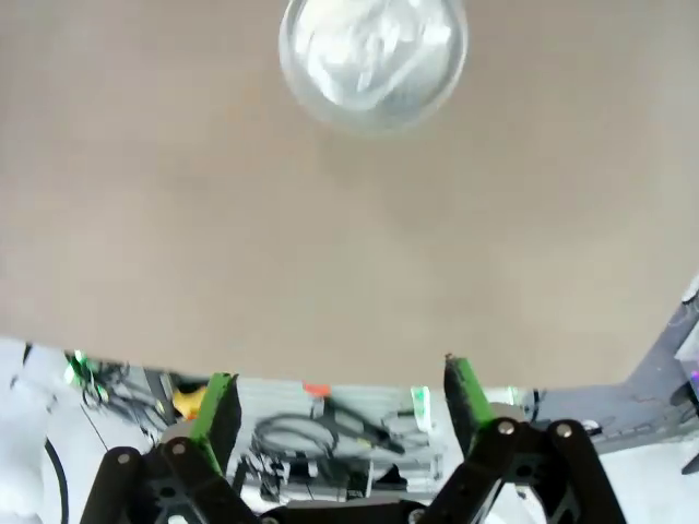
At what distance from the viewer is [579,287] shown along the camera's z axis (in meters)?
0.316

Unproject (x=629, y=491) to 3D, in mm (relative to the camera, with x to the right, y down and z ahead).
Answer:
(2152, 1688, 2108)

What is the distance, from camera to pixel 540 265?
0.999 ft

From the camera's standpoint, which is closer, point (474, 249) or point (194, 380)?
point (474, 249)

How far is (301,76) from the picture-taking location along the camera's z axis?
8.88 inches

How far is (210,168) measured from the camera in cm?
27.2

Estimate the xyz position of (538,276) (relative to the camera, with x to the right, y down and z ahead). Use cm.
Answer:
(16.4, 0.5, 31.2)

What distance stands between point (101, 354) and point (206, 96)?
0.399 meters

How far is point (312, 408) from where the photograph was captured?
2.416ft

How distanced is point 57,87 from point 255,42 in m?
0.172

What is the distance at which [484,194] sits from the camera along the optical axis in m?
0.269

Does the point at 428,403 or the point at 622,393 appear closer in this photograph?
the point at 428,403

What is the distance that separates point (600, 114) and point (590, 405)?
2465 millimetres

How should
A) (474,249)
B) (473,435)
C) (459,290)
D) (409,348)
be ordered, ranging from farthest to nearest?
(409,348)
(459,290)
(474,249)
(473,435)

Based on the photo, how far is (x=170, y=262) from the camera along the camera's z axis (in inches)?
13.18

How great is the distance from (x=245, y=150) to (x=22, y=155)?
0.758ft

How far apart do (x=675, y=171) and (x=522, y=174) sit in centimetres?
14.2

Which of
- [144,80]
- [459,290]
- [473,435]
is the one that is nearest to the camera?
[473,435]

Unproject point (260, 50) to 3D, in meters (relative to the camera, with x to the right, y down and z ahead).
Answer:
(-0.054, -0.137, 0.215)

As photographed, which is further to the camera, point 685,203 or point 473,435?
point 685,203

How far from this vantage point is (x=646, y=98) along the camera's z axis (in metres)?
0.201

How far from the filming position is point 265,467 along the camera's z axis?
0.898m

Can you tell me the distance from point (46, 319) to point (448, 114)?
0.535 meters
